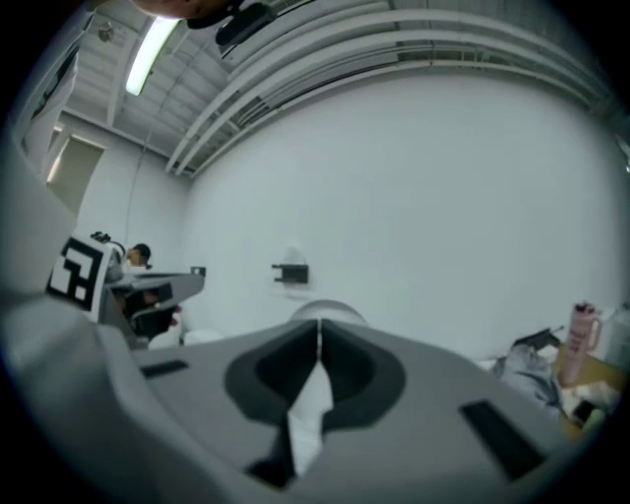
Input: Could you estimate how far the surface at <277, 135> is from the camera in metres?
Output: ~1.065 m
Input: Of the surface at <399, 247> and the surface at <215, 293>, which is a longer way from the camera?
Output: the surface at <215, 293>
Input: From the camera, how far is the surface at <335, 242> in metres?
Output: ~0.700 m
Input: Distance of the surface at <289, 223> from camera < 1 m?
Output: yep
